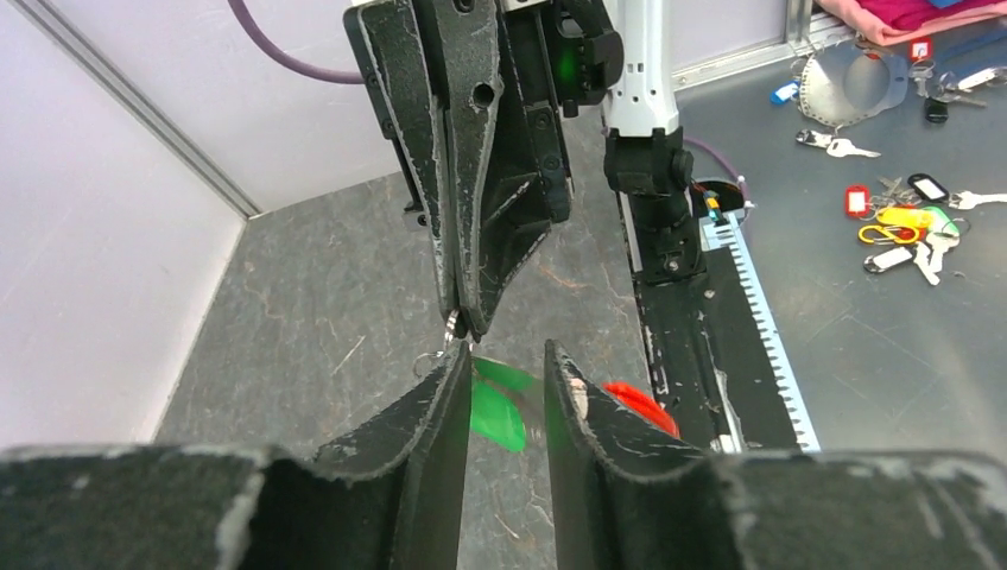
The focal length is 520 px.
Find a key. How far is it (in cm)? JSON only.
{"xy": [920, 260], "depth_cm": 50.4}
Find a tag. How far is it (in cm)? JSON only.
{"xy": [920, 46], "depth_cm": 66.2}
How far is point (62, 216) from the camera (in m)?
0.712
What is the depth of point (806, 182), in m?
0.609
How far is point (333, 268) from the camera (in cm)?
82.2
